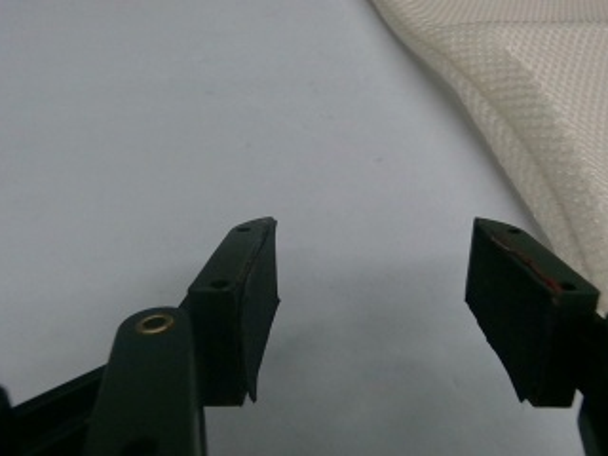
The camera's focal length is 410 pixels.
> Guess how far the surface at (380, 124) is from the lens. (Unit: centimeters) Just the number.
17.9
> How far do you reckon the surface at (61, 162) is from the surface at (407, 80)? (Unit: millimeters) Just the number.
154
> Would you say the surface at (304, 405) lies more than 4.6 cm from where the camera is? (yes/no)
Yes.
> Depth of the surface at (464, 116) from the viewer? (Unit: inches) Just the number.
7.3
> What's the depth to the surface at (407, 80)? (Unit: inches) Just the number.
7.8
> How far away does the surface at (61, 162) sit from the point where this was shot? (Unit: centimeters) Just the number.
15.9
